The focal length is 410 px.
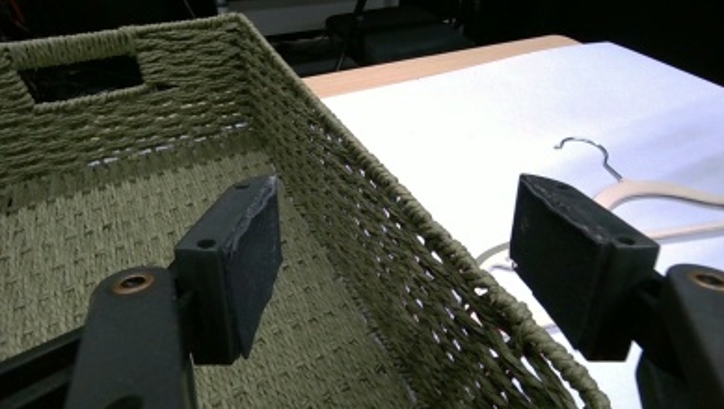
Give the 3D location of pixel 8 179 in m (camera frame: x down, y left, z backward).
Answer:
(-0.021, 0.296, -0.343)

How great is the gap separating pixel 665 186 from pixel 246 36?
0.42m

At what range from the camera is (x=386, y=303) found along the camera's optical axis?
0.23 metres

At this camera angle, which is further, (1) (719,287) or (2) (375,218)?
(2) (375,218)

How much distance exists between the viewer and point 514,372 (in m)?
0.14

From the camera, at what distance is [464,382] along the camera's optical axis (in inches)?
6.85

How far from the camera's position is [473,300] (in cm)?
15.4

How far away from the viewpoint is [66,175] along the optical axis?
1.176 ft

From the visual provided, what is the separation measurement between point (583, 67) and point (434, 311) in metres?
0.57

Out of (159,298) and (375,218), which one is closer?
(159,298)

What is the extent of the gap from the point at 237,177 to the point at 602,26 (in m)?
1.38

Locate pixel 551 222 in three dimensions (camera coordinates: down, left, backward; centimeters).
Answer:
(0.4, -4.3, -8.9)

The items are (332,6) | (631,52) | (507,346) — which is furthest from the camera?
(332,6)

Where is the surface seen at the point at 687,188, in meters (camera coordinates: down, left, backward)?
(-0.015, -0.319, -0.384)

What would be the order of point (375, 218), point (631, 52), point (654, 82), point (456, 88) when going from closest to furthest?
point (375, 218)
point (456, 88)
point (654, 82)
point (631, 52)

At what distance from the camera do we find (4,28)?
1593 millimetres

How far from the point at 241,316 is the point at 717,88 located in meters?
0.74

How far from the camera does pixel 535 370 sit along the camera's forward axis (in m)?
0.13

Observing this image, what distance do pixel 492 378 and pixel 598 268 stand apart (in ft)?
0.32

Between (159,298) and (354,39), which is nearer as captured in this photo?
(159,298)

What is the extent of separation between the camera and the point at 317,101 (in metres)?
0.24

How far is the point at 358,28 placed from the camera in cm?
127.1
